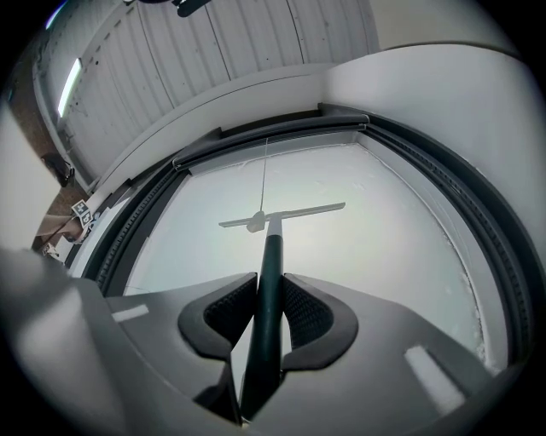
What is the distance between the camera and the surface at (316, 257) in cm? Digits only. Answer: 18.8
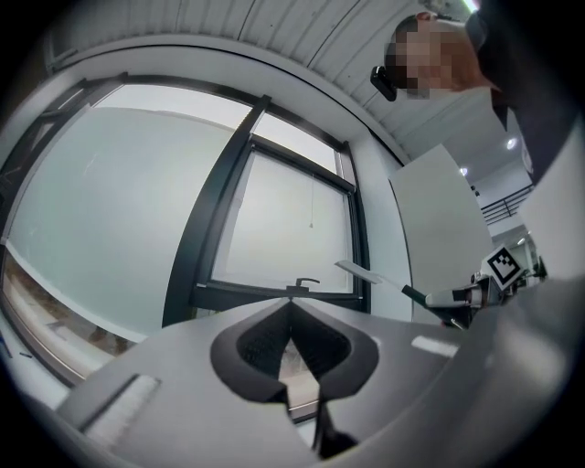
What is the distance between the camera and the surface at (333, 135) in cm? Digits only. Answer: 123.5
